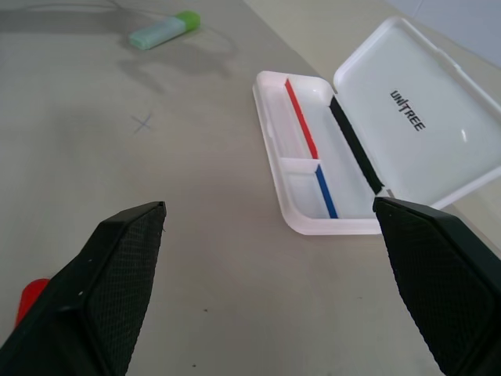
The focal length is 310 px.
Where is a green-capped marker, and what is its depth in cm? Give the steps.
Pixel: (169, 27)
Endpoints: (161, 21), (169, 39)
Apparent size = sqrt((169 - 161)**2 + (39 - 21)**2) = 20 px
Real size ~ 2.5 cm
Distance = focal length * real size / apparent size = 310 * 2.5 / 20 = 38.8 cm
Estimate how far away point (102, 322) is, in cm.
6.0
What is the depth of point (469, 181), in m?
0.210
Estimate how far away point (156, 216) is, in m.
0.091
